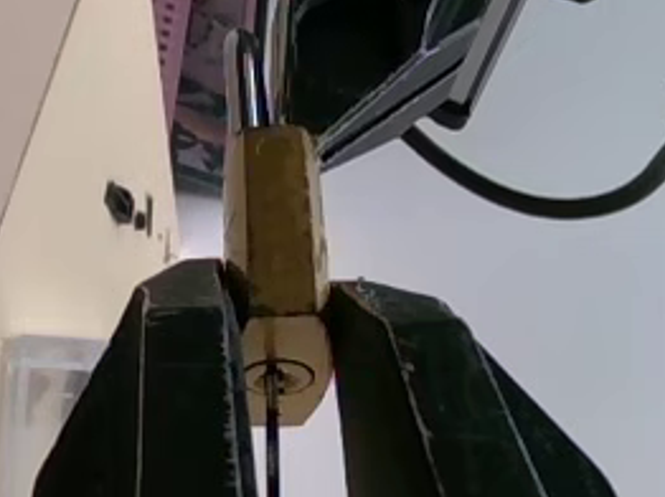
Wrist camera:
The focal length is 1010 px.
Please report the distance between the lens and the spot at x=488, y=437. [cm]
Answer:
around 7 cm
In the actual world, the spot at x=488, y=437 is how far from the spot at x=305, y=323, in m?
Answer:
around 0.03 m
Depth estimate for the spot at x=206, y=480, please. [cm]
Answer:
around 6 cm
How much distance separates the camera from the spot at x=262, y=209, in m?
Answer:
around 0.11 m
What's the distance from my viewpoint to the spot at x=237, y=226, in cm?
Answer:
around 11 cm
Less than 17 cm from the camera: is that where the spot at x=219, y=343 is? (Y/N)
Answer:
Y
